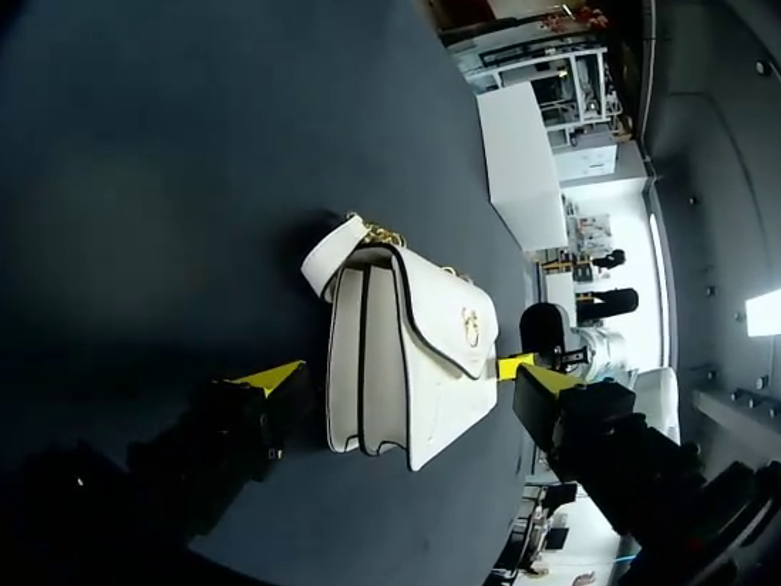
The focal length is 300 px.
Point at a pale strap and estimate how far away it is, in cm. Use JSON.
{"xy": [323, 260], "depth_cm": 16.5}
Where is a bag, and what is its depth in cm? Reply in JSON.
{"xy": [413, 337], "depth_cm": 17.2}
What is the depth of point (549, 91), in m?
2.866
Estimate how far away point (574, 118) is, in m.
3.160
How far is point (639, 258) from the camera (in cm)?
405.8
